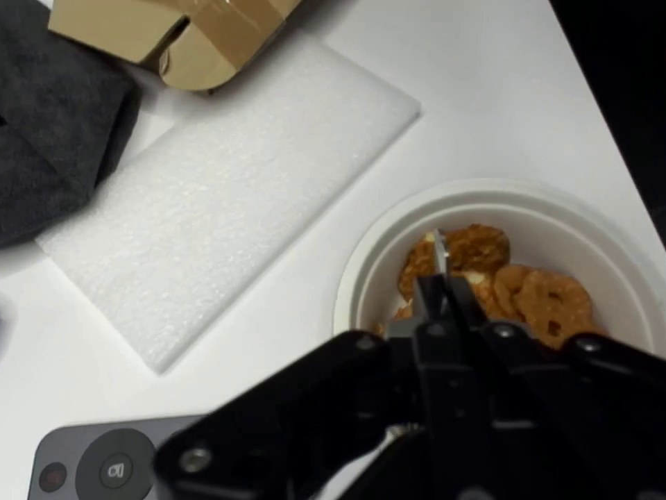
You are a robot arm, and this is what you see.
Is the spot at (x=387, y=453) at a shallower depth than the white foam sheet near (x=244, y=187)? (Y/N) Y
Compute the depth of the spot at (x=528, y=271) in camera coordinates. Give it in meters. Around 0.261 m
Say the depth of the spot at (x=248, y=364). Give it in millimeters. Around 278 mm
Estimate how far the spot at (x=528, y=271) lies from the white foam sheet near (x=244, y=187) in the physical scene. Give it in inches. Around 6.9 in
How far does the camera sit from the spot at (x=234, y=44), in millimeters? Around 325 mm
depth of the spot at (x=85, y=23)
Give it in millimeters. Around 334 mm
